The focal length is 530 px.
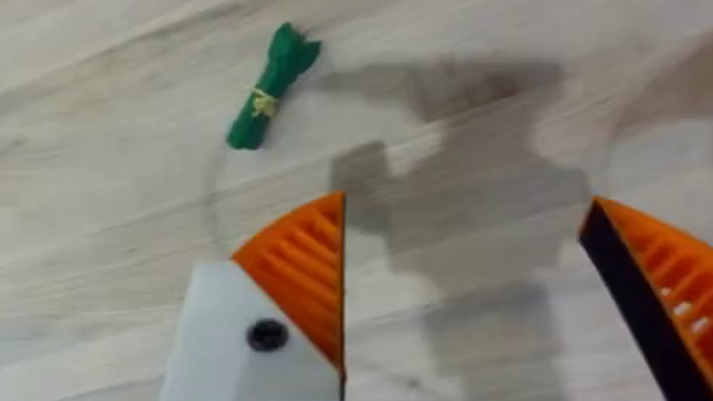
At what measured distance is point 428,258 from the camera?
16.46 inches

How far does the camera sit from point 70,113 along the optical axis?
0.449 metres

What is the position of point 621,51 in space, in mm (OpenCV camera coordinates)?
(196, -110, 406)

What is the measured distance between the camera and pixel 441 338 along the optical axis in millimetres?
417

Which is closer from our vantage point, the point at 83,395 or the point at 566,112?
the point at 566,112

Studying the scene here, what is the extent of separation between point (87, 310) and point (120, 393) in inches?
3.05

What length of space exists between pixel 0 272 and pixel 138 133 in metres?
0.181

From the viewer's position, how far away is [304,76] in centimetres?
42.8

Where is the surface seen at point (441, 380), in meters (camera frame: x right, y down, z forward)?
(0.068, 0.143, 0.417)

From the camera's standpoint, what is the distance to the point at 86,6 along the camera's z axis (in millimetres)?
447

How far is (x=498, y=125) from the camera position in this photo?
1.356 ft

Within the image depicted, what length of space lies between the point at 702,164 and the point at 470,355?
0.724 ft

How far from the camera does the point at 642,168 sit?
403mm

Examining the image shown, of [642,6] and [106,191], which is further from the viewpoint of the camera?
[106,191]

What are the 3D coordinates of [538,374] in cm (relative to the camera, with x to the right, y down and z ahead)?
(14.1, 13.5, 41.0)

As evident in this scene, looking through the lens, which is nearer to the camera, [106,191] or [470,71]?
[470,71]

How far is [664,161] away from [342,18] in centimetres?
26.7

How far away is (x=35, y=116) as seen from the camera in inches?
17.80

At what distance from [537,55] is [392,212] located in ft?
0.527

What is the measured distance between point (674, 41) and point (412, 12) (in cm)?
19.2

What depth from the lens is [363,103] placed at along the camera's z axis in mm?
424
